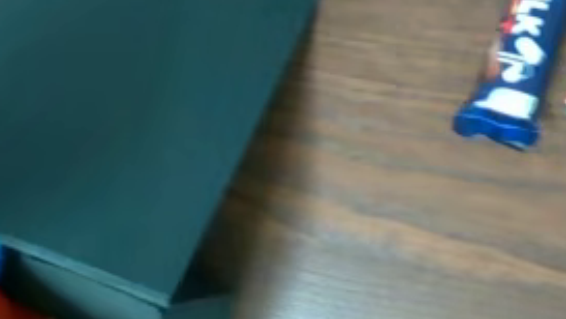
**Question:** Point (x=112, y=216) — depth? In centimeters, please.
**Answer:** Approximately 31.0cm

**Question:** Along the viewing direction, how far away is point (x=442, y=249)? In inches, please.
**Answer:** Approximately 13.1in

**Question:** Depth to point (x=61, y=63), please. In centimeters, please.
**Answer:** Approximately 36.7cm

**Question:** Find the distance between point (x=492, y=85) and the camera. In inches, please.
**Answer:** Approximately 12.4in

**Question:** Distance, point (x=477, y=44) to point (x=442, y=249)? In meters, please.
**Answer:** Approximately 0.102m

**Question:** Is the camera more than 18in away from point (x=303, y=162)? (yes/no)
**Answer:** No

